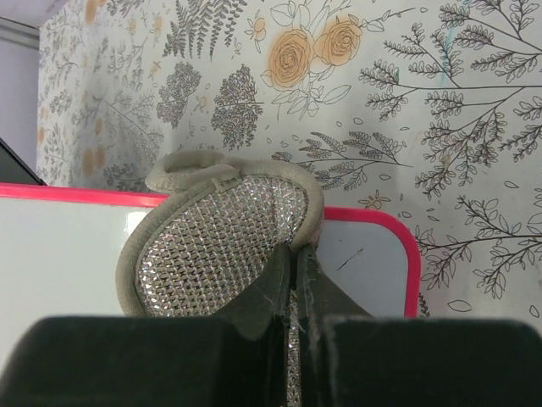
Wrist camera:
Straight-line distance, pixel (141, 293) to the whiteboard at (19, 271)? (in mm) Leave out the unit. 57
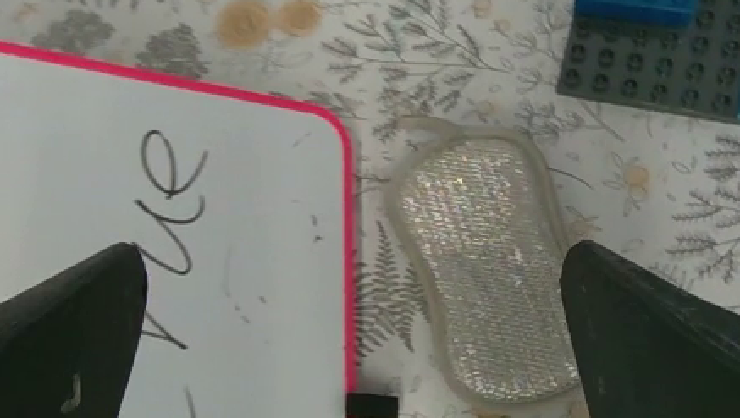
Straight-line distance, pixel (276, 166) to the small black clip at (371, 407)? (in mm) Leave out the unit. 136
